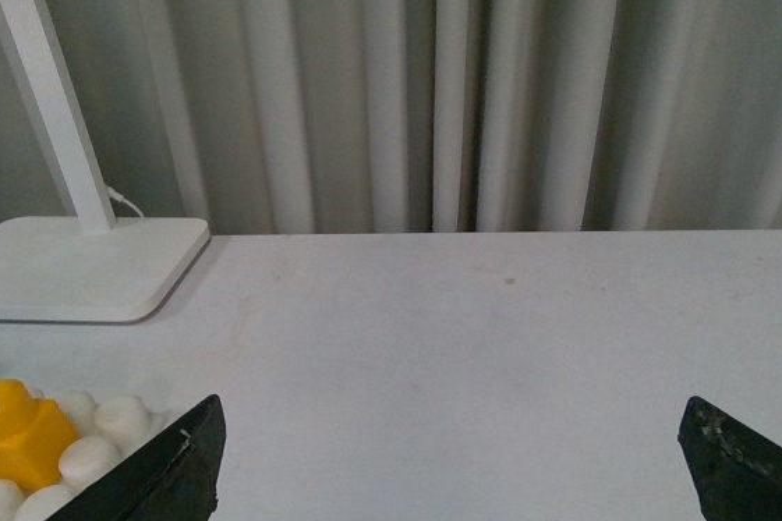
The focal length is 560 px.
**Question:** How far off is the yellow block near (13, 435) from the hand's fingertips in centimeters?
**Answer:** 24.5 centimetres, roughly.

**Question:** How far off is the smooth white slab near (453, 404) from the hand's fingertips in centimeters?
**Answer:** 24.6 centimetres, roughly.

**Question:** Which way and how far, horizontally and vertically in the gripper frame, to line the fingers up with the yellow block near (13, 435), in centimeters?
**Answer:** Move 18.5 centimetres left and 11.8 centimetres down.

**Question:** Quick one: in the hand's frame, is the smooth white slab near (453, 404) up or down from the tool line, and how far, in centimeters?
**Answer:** The gripper should go 16.4 centimetres down.

